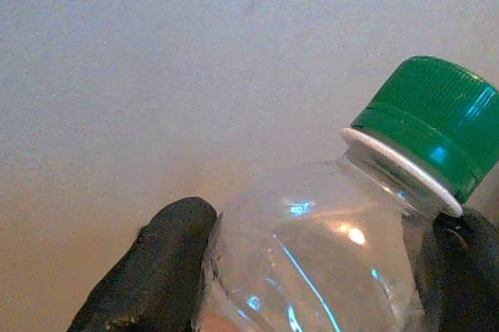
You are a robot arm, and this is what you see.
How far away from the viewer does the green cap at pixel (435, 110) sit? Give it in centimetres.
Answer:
7 centimetres
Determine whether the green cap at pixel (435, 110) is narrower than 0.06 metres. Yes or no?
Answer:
yes
